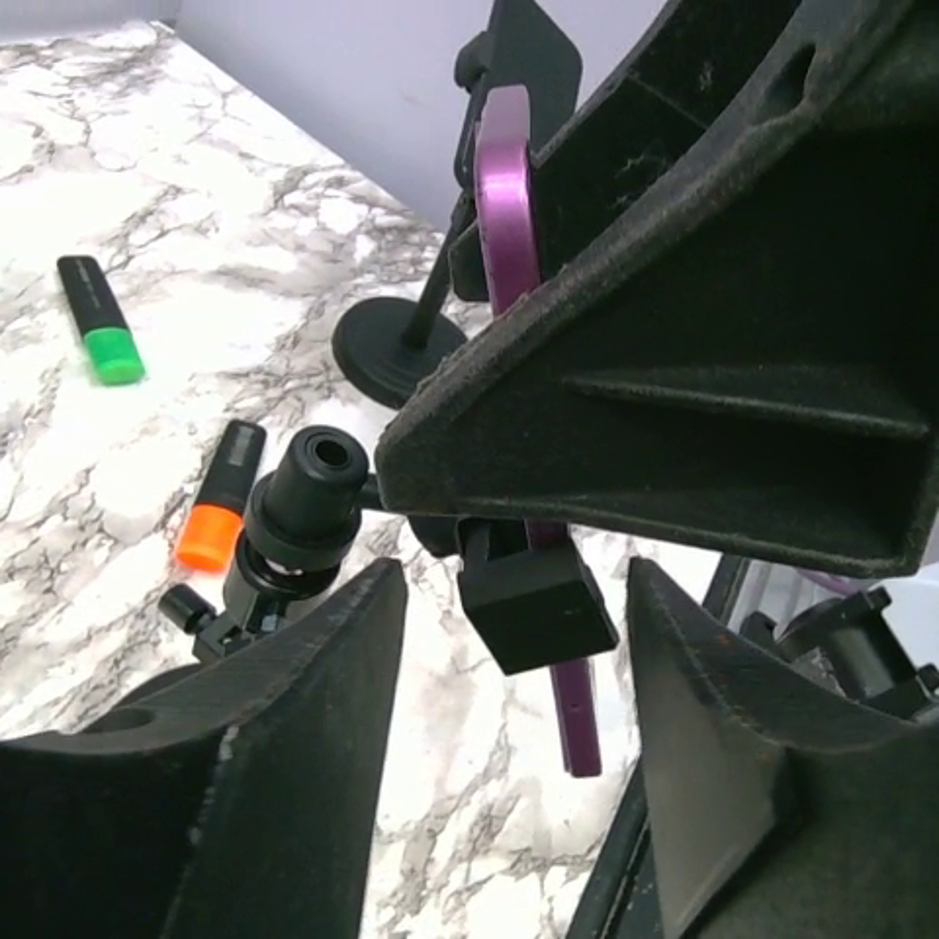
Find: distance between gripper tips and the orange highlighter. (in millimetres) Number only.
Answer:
317
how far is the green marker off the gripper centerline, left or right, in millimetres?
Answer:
277 left
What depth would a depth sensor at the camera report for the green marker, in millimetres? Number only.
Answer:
475
